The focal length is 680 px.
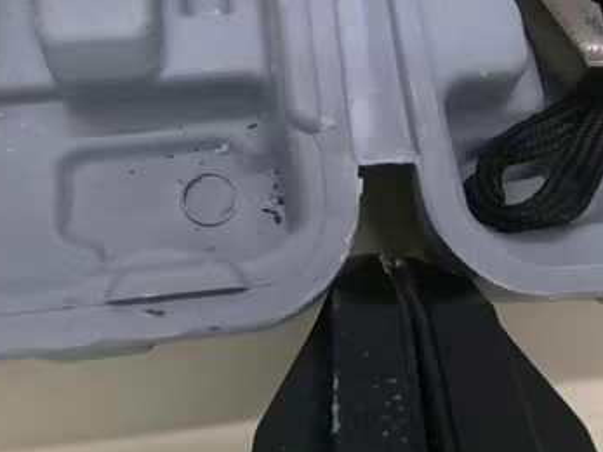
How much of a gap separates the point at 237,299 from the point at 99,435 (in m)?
0.035

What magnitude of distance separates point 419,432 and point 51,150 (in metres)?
0.069

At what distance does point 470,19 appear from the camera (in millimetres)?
94

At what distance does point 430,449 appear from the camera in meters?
0.063

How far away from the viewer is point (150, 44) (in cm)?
9.4

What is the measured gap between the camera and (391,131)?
87 mm

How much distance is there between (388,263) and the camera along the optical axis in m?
0.091

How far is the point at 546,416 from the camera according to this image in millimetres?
66

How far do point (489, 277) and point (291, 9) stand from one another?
0.144 ft

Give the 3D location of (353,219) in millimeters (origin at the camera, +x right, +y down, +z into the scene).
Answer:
(6, -1, 81)

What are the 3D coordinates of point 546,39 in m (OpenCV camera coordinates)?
(0.037, -0.028, 0.100)

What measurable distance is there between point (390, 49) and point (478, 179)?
21mm

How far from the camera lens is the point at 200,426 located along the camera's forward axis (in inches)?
3.79

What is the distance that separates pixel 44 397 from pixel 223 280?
38 mm

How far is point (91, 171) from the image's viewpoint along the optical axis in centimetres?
10.1

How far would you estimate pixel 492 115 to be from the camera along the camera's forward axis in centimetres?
10.1

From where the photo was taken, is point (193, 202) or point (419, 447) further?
point (193, 202)

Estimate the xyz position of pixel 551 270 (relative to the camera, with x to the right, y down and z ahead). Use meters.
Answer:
(0.030, 0.005, 0.080)

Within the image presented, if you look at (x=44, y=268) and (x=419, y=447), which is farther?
(x=44, y=268)

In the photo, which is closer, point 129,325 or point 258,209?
point 129,325

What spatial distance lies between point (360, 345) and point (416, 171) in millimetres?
24
